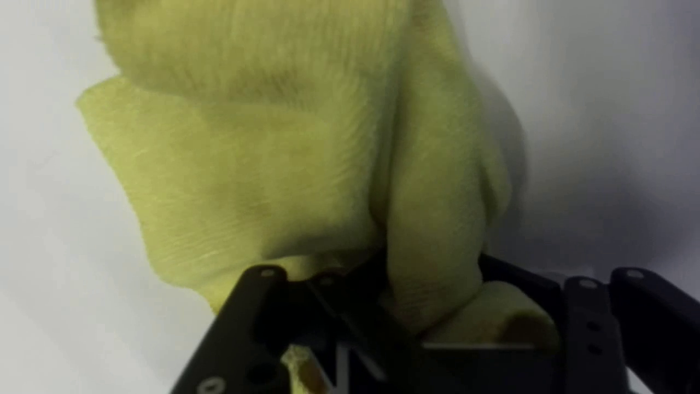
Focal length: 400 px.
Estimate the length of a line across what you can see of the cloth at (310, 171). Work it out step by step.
Actual span ≈ 13.8 cm
Edge pixels: (115, 171), (505, 171)
Span in pixels = 505 - 115 = 390 px
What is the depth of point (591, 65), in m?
0.134
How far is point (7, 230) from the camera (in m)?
0.179
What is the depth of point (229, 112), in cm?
13.1
